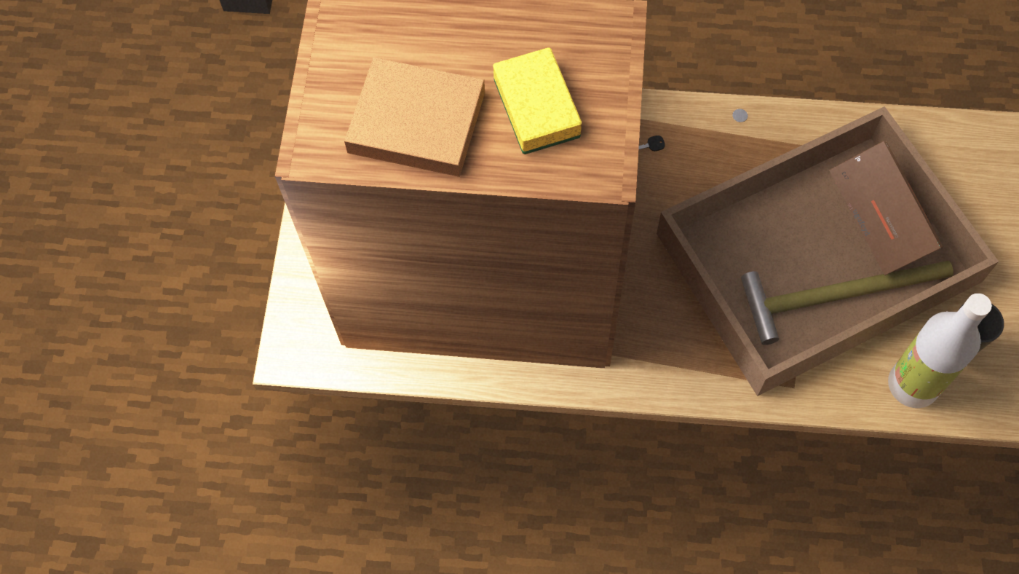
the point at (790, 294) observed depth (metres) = 1.90
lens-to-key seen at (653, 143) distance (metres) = 2.04
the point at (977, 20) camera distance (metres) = 2.86
